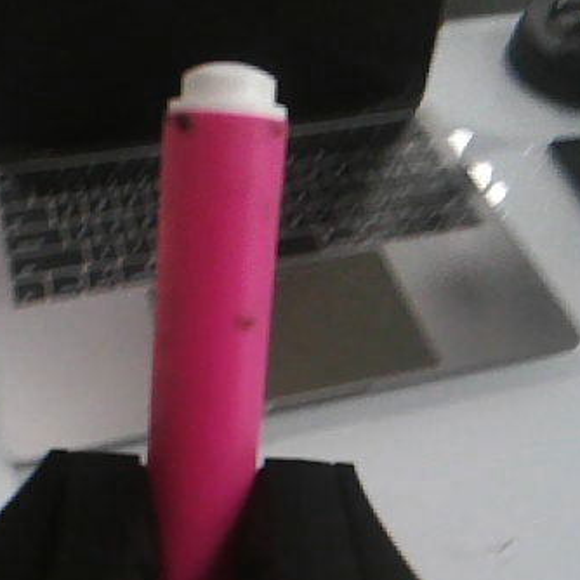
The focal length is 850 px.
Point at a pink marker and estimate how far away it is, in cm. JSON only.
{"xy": [224, 136], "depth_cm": 9.4}
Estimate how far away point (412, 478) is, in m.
0.402
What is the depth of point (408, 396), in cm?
43.2
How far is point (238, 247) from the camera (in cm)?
9.8
